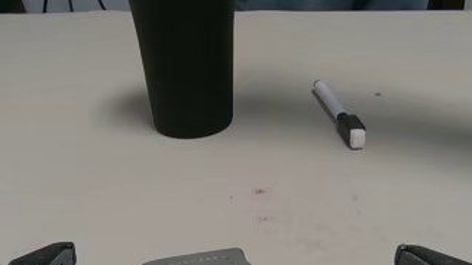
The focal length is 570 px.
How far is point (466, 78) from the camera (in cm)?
45.3
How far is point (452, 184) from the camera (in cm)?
32.5
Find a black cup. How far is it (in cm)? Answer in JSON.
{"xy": [183, 12], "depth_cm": 35.3}
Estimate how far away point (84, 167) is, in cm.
38.9
